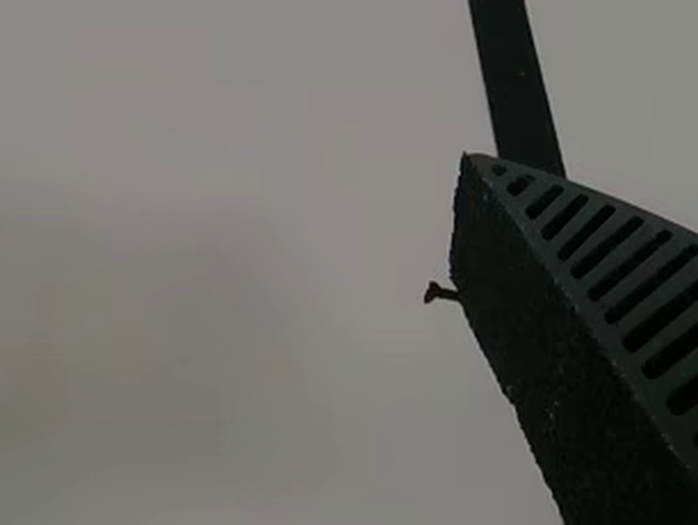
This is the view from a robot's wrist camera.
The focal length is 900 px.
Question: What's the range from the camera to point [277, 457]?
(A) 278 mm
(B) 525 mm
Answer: A

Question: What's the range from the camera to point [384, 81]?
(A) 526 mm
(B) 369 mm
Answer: B

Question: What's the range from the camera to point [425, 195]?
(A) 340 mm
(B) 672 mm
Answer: A

